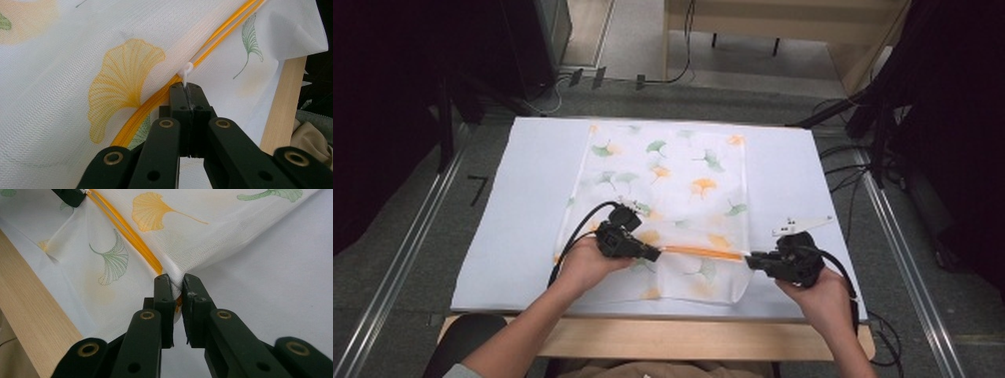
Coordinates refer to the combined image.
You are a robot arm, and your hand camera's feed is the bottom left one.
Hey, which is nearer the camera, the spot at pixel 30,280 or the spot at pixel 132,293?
spot at pixel 132,293
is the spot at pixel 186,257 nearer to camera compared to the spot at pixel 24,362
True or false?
true
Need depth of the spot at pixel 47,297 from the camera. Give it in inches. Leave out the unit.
8.6
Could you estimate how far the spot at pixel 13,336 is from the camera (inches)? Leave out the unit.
8.4
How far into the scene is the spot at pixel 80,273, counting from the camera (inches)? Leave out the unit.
8.0
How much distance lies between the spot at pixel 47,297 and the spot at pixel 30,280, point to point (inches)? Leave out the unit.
1.6
